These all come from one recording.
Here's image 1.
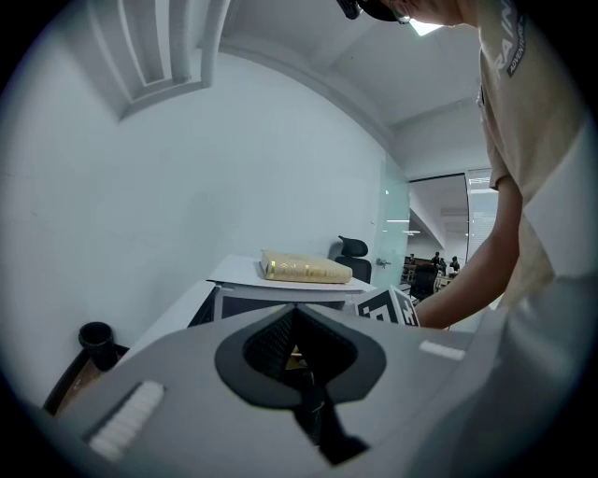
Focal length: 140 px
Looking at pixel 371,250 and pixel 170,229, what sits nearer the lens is pixel 170,229.
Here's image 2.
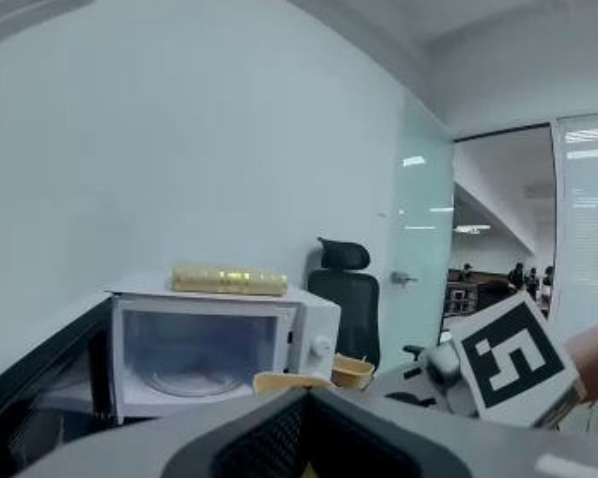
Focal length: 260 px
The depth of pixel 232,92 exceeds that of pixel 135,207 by 7.8 inches.
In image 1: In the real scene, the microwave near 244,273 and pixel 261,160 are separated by 30.8 inches, point to point.
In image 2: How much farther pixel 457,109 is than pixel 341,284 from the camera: 35.1 inches.
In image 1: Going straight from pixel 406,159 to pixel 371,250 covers 73.9 inches.
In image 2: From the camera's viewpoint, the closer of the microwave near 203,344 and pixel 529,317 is pixel 529,317.
